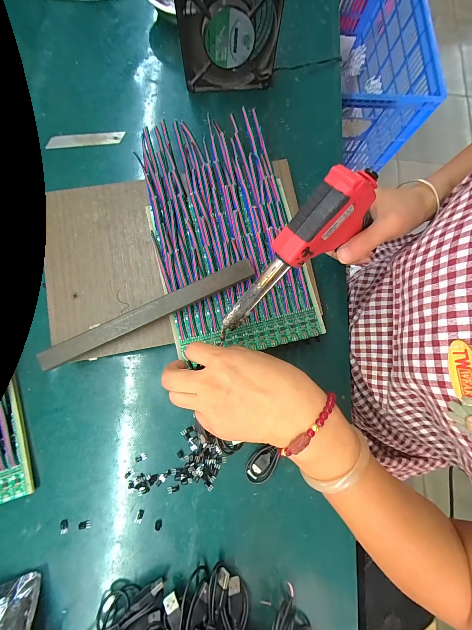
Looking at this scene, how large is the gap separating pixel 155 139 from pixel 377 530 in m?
0.456

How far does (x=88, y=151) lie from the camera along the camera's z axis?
13.99 inches

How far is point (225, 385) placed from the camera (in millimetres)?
209

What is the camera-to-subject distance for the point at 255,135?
0.324 m

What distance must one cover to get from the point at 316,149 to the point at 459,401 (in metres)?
0.353

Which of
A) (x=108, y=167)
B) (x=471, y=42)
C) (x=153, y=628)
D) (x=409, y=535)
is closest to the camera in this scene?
(x=409, y=535)

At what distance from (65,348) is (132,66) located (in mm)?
405

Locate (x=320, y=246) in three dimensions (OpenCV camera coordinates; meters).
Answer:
(0.073, -0.060, 0.231)

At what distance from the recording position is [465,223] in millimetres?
204

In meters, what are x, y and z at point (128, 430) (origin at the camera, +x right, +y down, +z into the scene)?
(-0.124, 0.133, 0.304)

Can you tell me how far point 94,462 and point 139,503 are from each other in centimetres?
6.8

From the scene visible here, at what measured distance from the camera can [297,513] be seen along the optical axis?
0.298m

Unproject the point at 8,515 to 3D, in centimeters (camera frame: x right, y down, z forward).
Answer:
(-24.2, 21.3, 28.2)

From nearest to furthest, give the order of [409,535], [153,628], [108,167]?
[409,535]
[153,628]
[108,167]

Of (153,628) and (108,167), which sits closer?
(153,628)

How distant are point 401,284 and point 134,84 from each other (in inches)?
17.15

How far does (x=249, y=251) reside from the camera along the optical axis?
12.06 inches

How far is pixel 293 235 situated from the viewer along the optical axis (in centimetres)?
21.9

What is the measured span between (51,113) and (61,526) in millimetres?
506

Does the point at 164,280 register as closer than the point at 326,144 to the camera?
Yes

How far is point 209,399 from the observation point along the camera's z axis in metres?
0.215

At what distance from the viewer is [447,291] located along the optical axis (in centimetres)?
20.2
